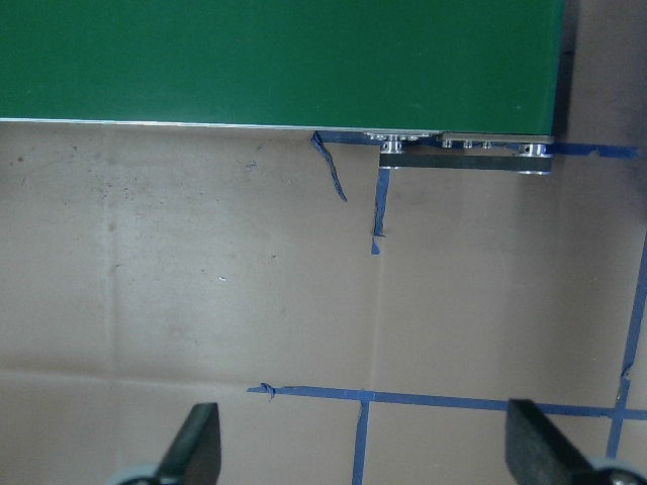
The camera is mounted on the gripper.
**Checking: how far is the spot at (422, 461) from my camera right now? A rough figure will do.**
0.46 m.

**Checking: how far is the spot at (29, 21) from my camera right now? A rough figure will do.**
0.34 m.

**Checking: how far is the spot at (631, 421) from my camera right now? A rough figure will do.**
0.44 m.

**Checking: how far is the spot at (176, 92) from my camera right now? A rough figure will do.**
0.34 m.

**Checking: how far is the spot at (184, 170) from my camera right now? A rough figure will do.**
0.42 m.

